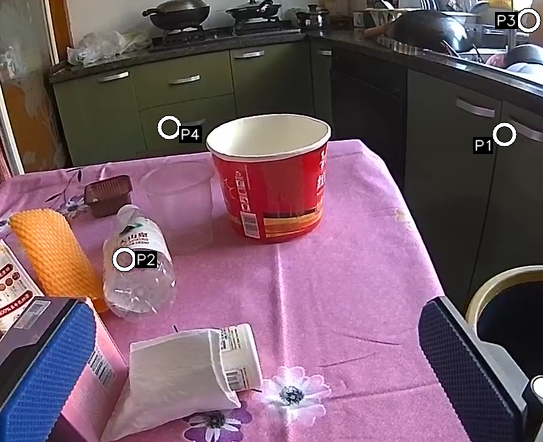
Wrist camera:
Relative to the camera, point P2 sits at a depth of 0.31 m.
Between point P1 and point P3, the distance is 0.68 m.
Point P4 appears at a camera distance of 1.83 m.
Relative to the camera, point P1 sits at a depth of 0.73 m.
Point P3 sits 1.01 m from the camera.
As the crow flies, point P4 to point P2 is 1.63 m.
